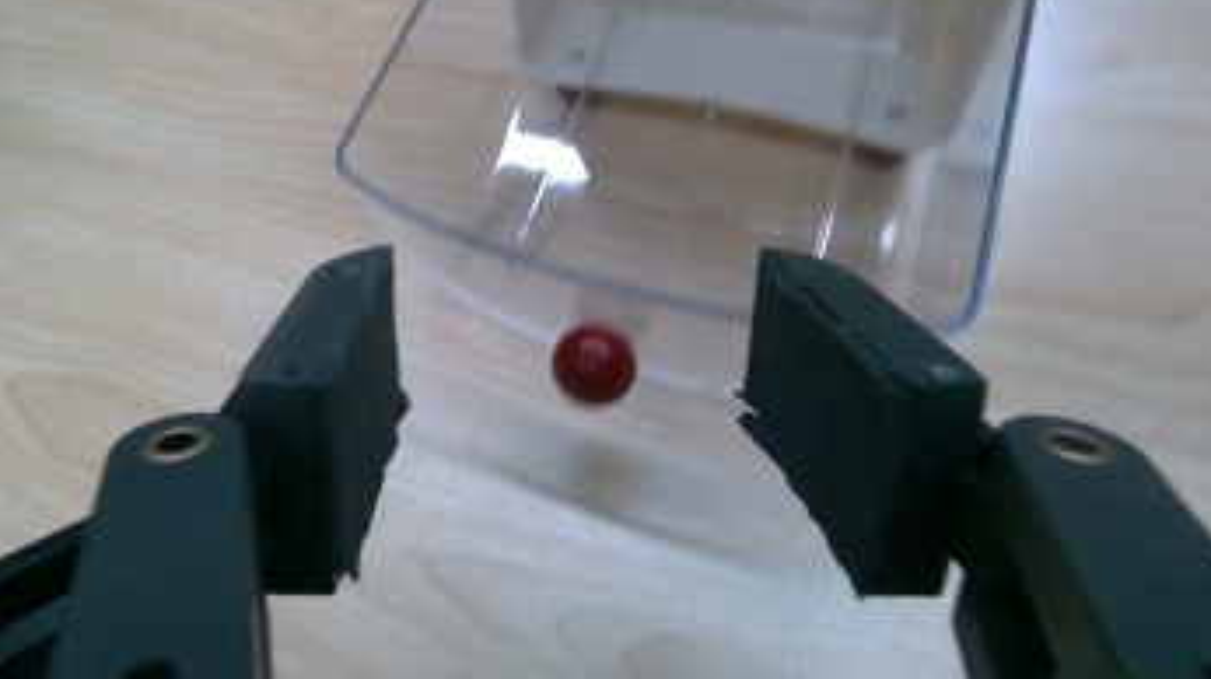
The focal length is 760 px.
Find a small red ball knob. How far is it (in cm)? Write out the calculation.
Location: (596, 365)
Opposite edges: (551, 364), (635, 364)
Apparent size = 635 − 551 = 84 px
Physical size ≈ 1.6 cm
Distance from the camera = focal length × physical size ÷ apparent size = 760 × 1.6 ÷ 84 = 14.5 cm
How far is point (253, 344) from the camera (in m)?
0.206
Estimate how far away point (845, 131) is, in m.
0.233
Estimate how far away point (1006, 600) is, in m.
0.064
